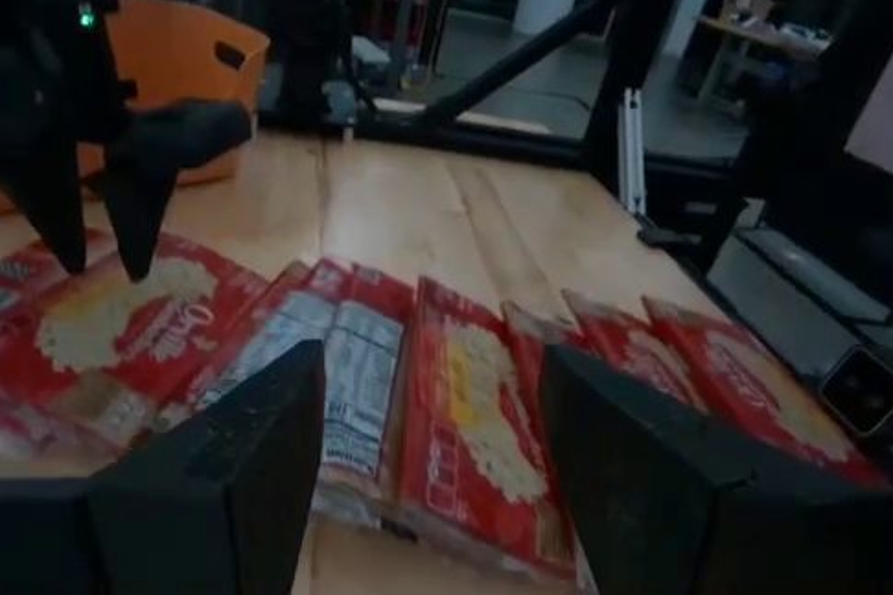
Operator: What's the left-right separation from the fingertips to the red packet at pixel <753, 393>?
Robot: My estimate is 21.5 cm right.
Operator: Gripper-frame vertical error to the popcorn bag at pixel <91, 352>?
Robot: It's 8.9 cm down.
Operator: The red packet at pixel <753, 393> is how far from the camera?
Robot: Looks like 36.5 cm.
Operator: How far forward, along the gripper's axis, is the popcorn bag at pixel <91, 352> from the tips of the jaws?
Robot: Looks like 17.6 cm.
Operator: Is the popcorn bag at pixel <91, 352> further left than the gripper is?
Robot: Yes.
